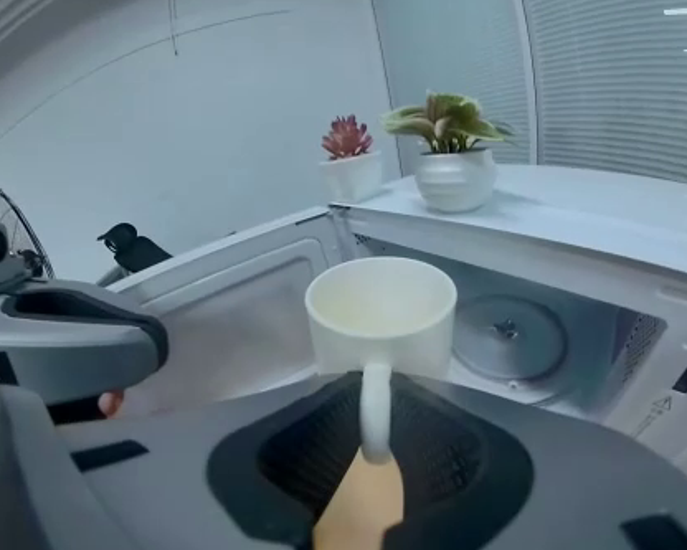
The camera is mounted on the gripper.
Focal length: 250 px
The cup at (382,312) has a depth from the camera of 151 mm.
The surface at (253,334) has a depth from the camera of 291 mm.
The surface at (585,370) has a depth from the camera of 213 mm.
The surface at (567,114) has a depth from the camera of 501 mm.
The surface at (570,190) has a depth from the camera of 159 mm.
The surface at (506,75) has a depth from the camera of 626 mm.
